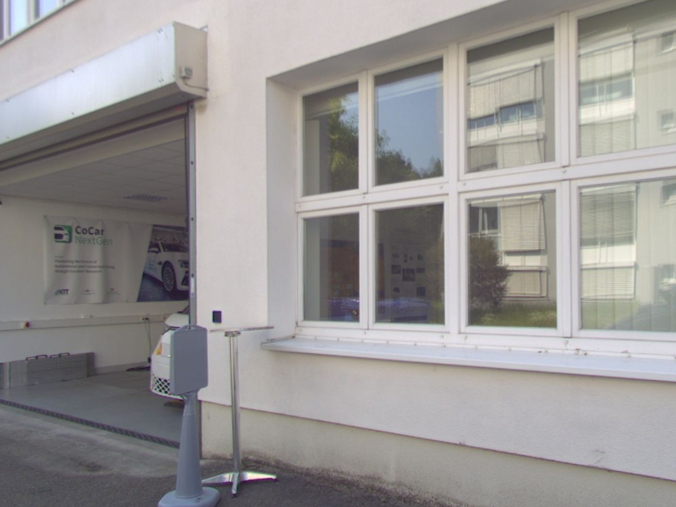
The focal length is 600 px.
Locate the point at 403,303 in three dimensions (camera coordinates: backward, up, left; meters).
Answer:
(-7.76, -0.63, -0.86)

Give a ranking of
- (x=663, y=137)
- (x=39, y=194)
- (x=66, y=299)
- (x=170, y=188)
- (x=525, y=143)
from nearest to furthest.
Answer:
(x=663, y=137), (x=525, y=143), (x=170, y=188), (x=39, y=194), (x=66, y=299)

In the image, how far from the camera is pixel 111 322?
11511 mm

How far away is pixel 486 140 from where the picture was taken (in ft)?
21.1

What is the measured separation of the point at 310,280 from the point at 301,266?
216 mm

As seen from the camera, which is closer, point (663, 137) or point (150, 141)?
point (663, 137)

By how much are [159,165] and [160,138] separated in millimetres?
1154

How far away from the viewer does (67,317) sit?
1100 cm

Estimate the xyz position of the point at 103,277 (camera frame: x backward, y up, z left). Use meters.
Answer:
(-11.53, -0.44, 4.28)

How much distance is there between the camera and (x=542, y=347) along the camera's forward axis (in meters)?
3.63

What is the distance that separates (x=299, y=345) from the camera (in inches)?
198

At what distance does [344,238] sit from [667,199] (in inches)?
154

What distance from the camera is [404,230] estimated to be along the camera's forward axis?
7782mm

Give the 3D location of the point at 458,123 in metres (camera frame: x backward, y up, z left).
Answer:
(-4.12, 0.87, -0.84)

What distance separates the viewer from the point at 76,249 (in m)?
11.2

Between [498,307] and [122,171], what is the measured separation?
17.6 ft

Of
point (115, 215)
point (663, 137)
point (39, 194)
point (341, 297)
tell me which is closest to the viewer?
point (663, 137)

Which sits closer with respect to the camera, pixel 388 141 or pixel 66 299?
pixel 388 141

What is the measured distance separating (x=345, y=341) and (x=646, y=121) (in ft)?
8.49

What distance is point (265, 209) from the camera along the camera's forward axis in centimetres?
494

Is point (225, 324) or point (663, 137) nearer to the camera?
point (663, 137)

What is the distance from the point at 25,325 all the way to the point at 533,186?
368 inches

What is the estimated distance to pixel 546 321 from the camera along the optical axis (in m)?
3.64
